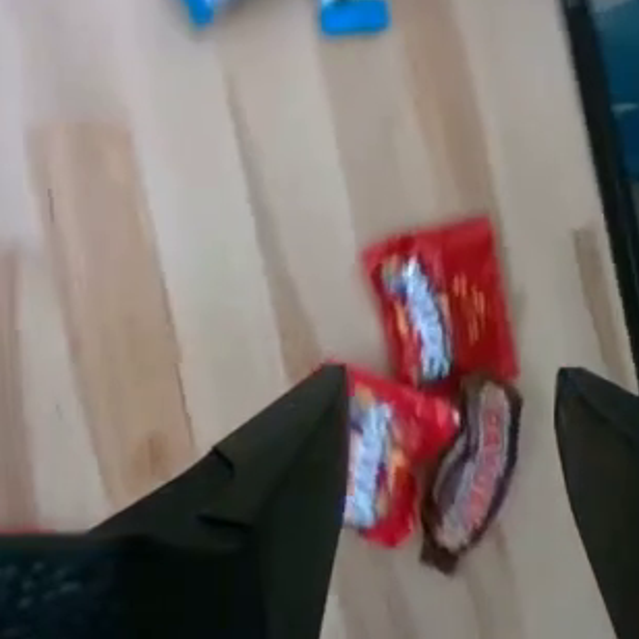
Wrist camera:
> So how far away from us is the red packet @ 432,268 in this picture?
About 12.8 in.
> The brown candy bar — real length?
About 3.5 in.
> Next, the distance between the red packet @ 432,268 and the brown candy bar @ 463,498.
About 4.2 in.
